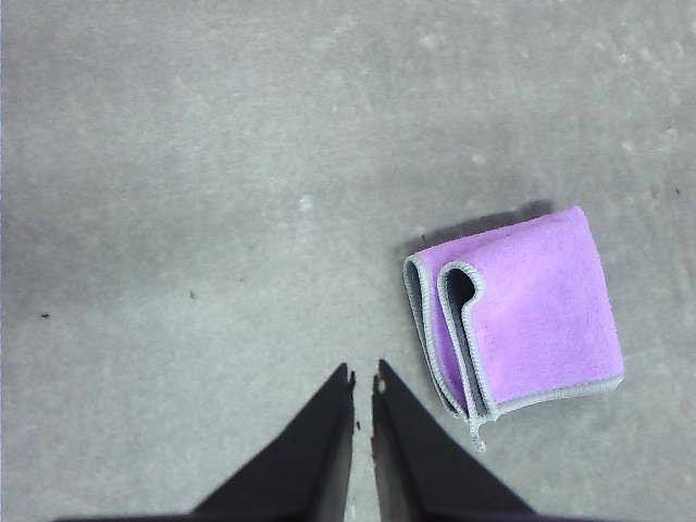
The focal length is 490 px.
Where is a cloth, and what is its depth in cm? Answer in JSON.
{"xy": [513, 315], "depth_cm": 32.1}
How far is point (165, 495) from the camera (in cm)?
26.8
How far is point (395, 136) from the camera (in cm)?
33.4
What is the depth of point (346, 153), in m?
0.322
